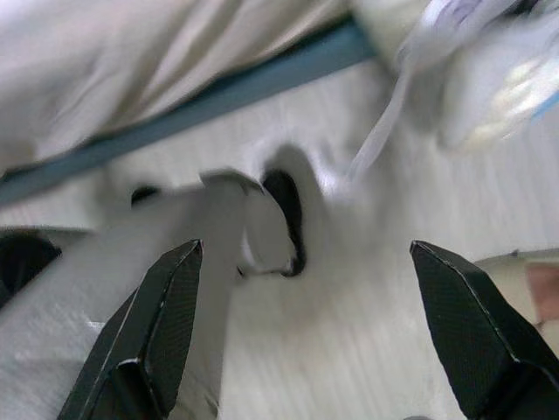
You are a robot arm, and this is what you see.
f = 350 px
Operator: What's the 3D distance pixel <168, 292> to pixel <164, 37> in centimeters? Return JSON.
Robot: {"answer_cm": 18.4}
Operator: what is distance of pixel <54, 125> to the camera
Answer in centimeters. Return JSON.
Robot: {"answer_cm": 27.0}
Operator: What's the camera depth reading for pixel <256, 140> in centimeters? Return JSON.
Robot: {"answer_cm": 61.3}
Operator: Which one is more in the foreground, pixel <419, 145> or pixel <168, 292>? Return JSON.
Robot: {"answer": "pixel <168, 292>"}
Operator: What's the depth to pixel <164, 37> in centimeters? Return JSON.
Robot: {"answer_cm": 21.4}
